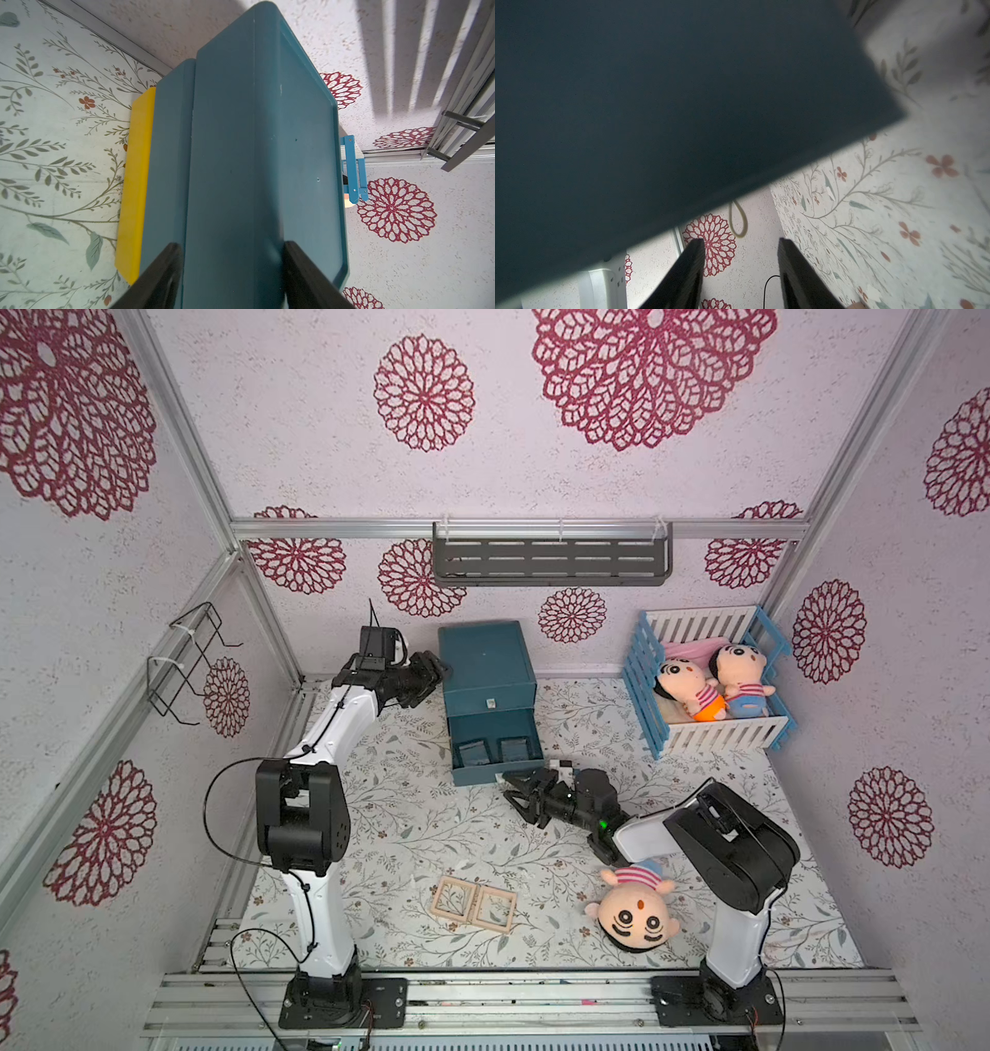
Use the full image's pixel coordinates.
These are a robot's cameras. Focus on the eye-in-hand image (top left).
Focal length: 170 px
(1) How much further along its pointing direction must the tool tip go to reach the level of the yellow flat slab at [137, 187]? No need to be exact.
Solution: Close to 3 inches.
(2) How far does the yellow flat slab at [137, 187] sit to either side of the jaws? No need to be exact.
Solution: Something like 4 inches left.
